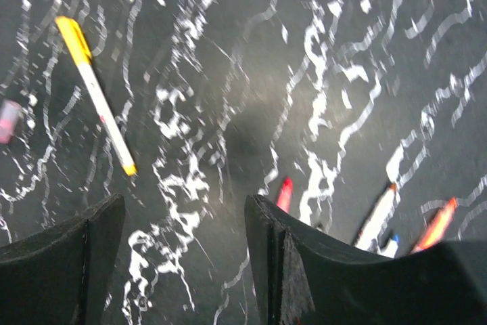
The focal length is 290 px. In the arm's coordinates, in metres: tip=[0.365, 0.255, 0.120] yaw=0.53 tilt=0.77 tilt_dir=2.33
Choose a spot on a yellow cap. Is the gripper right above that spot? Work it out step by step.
Yellow cap: at (73, 39)
Where the gripper would land: (214, 169)
Error right in the image ≈ -0.116 m
Error up in the image ≈ 0.109 m
Image right, in the arm's axes = (cos(yaw), sin(yaw)) = (cos(0.53), sin(0.53)) = (0.863, 0.506)
Image up, in the arm's axes = (-sin(yaw), cos(yaw)) = (-0.506, 0.863)
Move = error right * image right + error up * image up = -0.116 * (0.863, 0.506) + 0.109 * (-0.506, 0.863) = (-0.155, 0.035) m
New position = tip + move = (0.365, 0.255) + (-0.155, 0.035) = (0.210, 0.290) m
Length of the move = sqrt((-0.155)^2 + 0.035^2) = 0.159 m
Lined up (within 0.02 m)? 0.159 >= 0.02, so no
